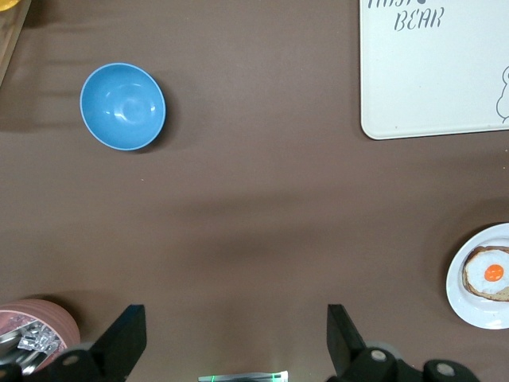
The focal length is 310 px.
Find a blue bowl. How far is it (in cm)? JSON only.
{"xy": [122, 107], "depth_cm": 52.2}
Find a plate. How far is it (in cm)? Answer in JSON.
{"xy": [483, 313], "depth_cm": 60.6}
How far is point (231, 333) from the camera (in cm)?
63.5
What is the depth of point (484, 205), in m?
0.585
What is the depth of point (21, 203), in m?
0.568
